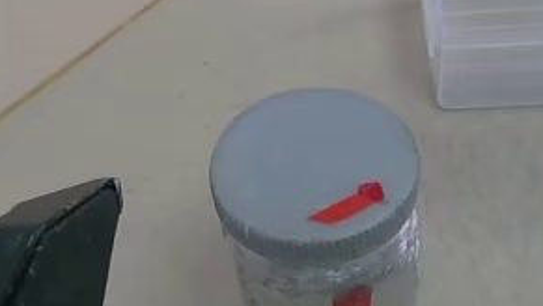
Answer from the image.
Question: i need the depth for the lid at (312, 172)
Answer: ~16.2 centimeters

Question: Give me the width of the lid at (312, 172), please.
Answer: ~4.5 centimeters

